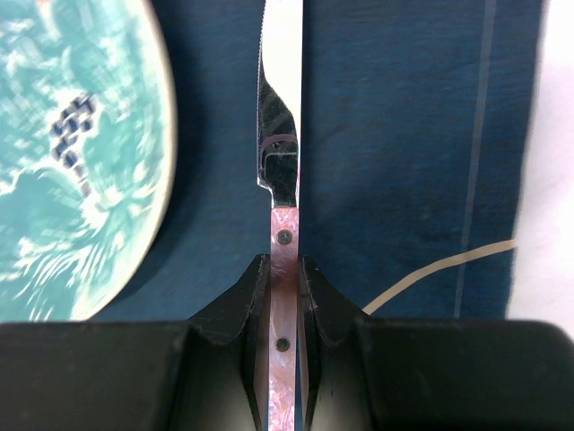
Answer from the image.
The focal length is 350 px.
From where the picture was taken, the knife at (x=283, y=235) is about 143 mm away.
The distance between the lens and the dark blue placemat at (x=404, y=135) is 146 mm.
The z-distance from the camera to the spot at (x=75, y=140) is 168 mm.
